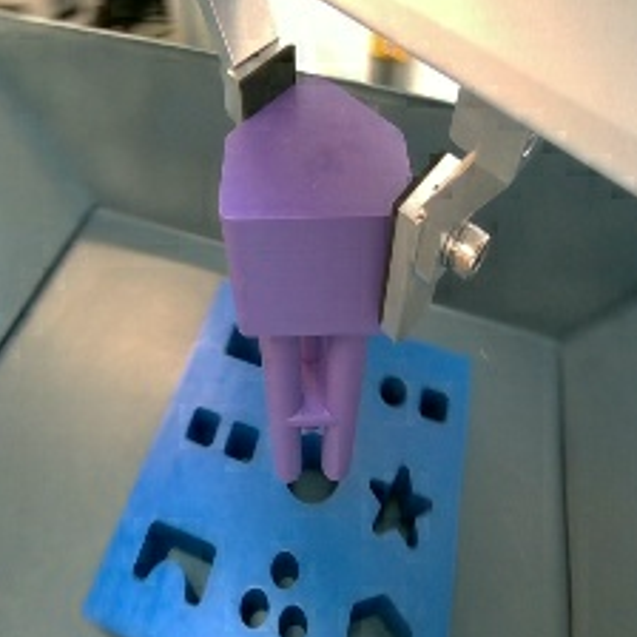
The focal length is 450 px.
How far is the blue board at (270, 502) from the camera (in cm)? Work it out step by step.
Physical size ~ 22.5 cm
Endpoints: (146, 466), (452, 555)
Size in the image = sqrt((452 - 146)**2 + (555 - 466)**2) = 319 px
Depth = focal length * physical size / size in the image = 450 * 22.5 / 319 = 31.7 cm
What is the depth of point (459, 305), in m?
0.459
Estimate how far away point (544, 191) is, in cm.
37.8
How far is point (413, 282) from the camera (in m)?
0.125
